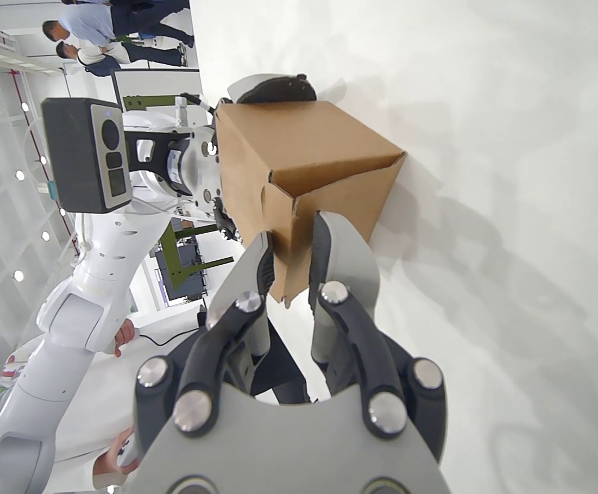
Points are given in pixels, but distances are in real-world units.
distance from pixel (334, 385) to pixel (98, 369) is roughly 85 centimetres
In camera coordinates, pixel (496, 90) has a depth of 9 centimetres.
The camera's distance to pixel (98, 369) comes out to 68 centimetres.
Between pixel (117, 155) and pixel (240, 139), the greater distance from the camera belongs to pixel (117, 155).
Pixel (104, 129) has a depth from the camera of 15 centimetres.
